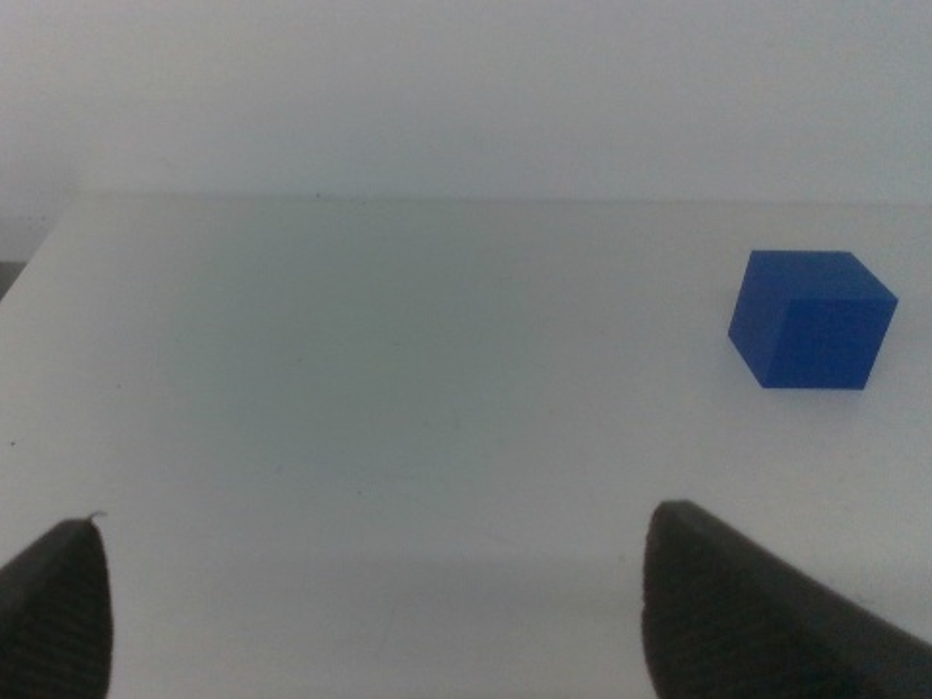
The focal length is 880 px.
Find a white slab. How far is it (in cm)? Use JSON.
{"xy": [375, 400], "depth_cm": 41.5}
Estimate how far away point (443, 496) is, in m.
0.360
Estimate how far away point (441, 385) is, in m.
0.426
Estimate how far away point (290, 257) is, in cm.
54.4
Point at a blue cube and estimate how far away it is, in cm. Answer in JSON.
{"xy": [816, 307], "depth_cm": 40.1}
